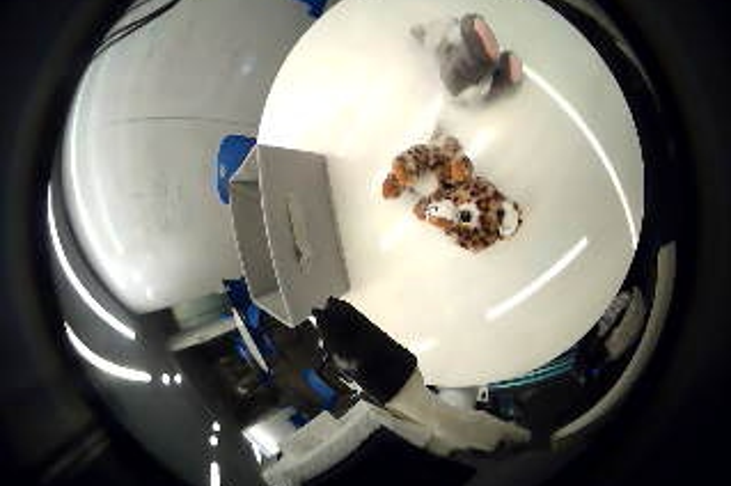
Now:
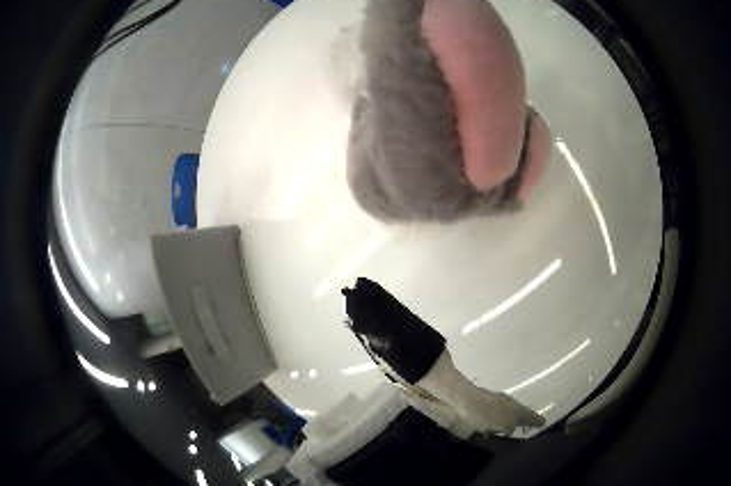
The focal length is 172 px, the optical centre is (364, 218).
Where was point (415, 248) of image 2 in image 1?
[475, 119]
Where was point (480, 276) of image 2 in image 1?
[510, 127]
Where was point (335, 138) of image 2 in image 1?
[418, 76]
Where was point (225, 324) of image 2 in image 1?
[313, 231]
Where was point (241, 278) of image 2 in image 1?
[328, 195]
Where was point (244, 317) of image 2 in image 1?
[328, 229]
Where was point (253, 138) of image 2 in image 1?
[341, 89]
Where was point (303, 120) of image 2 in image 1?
[391, 70]
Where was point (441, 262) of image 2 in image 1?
[489, 123]
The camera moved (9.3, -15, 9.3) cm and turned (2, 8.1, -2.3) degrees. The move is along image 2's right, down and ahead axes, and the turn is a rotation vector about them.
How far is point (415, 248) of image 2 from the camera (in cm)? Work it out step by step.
Same point in image 1: (475, 119)
Lens distortion: too large to triangulate
Depth: about 12.7 cm
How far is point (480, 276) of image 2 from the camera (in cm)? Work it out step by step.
Same point in image 1: (510, 127)
Lens distortion: too large to triangulate
Depth: about 10.5 cm
